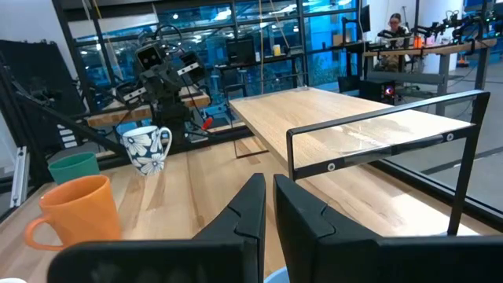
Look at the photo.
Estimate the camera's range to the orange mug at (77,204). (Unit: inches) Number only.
13.1
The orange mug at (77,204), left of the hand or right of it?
left
